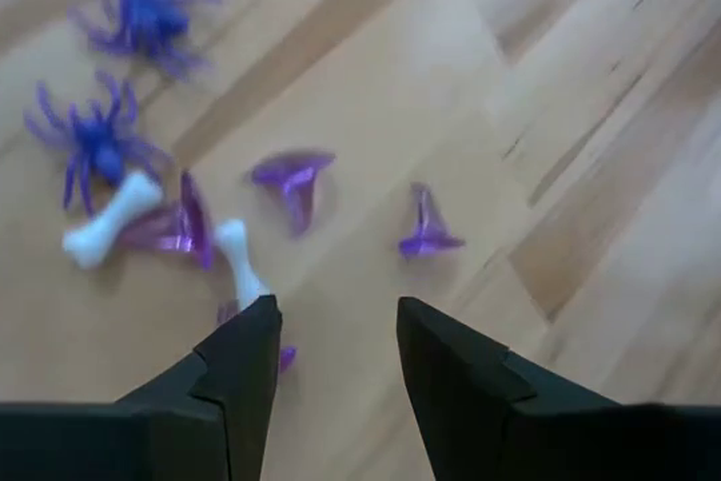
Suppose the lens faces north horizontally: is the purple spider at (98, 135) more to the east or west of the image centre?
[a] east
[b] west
b
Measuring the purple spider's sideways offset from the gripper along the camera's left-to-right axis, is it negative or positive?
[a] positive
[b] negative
b
